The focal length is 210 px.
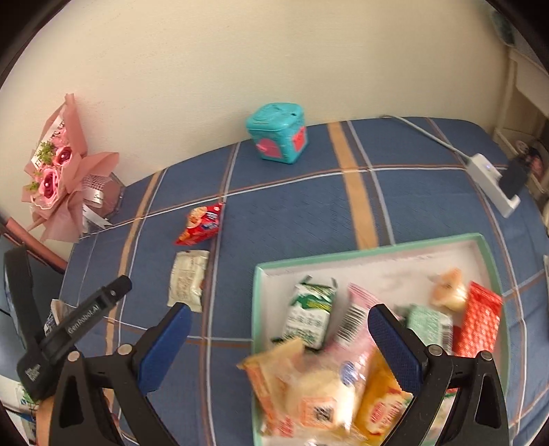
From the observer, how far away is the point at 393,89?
1.047ft

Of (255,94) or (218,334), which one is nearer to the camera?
(218,334)

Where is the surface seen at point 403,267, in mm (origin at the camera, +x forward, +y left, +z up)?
(212, -152, -49)

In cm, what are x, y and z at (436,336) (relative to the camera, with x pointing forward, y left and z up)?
(13.0, -14.8, -9.9)

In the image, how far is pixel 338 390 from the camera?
110mm

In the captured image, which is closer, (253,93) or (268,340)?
(268,340)

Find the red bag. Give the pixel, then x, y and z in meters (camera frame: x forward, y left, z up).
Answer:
(199, 228), at (0.275, 0.101, -0.006)

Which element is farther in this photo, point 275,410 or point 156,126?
point 156,126

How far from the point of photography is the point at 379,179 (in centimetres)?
28.4

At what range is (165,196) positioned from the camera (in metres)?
0.41

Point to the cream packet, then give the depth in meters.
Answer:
(188, 279), 0.265 meters

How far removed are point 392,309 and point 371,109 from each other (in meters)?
0.38

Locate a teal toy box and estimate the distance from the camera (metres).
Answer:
(278, 136), 0.306 metres

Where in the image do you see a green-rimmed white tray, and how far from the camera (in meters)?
[360,255], 0.215 meters

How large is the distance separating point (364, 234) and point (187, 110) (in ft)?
1.33

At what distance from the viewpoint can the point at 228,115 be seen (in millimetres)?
391

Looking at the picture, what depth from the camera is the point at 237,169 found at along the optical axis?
1.260 ft

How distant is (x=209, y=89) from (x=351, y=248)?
378 millimetres

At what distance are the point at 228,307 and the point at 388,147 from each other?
0.36 metres

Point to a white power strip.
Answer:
[490, 183]

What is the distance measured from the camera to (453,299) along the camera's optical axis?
5.78 inches

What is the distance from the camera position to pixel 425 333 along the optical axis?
5.36 inches
